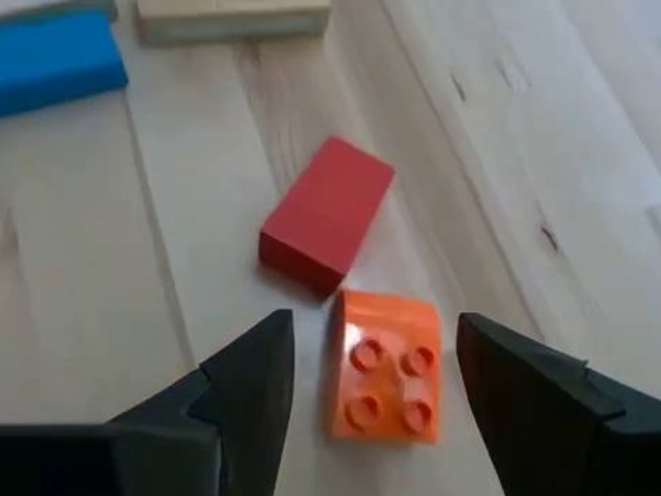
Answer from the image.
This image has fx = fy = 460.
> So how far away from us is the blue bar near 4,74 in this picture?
From the lens, the blue bar near 4,74 is about 15.2 cm away.
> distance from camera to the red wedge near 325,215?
The range from the camera to the red wedge near 325,215 is 15.0 cm.
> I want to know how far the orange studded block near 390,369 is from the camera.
The orange studded block near 390,369 has a depth from the camera of 13.3 cm.
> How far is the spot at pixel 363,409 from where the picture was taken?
The camera depth at the spot at pixel 363,409 is 12.8 cm.
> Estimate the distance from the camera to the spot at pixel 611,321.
The camera sees the spot at pixel 611,321 at a depth of 17.5 cm.
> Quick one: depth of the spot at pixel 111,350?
The distance from the camera to the spot at pixel 111,350 is 14.2 cm.
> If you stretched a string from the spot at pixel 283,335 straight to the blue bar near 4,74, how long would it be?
The segment joining the spot at pixel 283,335 and the blue bar near 4,74 has a length of 13.8 cm.
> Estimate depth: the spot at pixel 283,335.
The estimated depth of the spot at pixel 283,335 from the camera is 9.2 cm.
